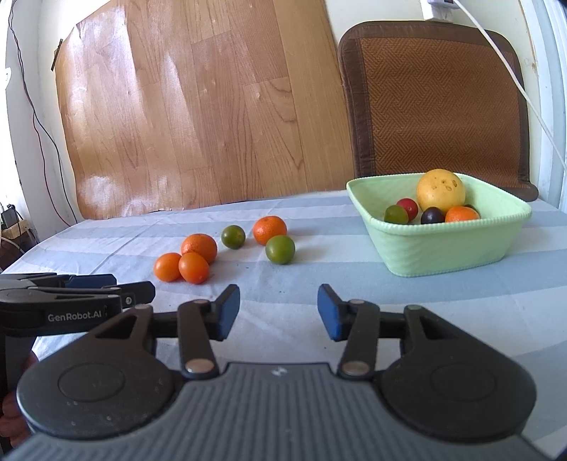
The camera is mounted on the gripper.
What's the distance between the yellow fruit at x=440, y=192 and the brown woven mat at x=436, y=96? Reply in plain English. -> The 3D distance between the yellow fruit at x=440, y=192 and the brown woven mat at x=436, y=96 comes to 22.2 centimeters.
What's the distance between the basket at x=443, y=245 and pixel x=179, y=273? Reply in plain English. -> The 3D distance between the basket at x=443, y=245 and pixel x=179, y=273 comes to 24.3 centimeters.
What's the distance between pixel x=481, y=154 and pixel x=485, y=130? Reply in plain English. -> The 3D distance between pixel x=481, y=154 and pixel x=485, y=130 comes to 4.7 centimeters.
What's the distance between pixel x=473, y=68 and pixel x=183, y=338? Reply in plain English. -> The 3D distance between pixel x=473, y=68 and pixel x=183, y=338 comes to 53.4 centimeters.
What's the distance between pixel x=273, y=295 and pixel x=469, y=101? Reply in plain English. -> The 3D distance between pixel x=273, y=295 and pixel x=469, y=101 comes to 45.2 centimeters.
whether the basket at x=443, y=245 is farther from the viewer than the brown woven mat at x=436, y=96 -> no
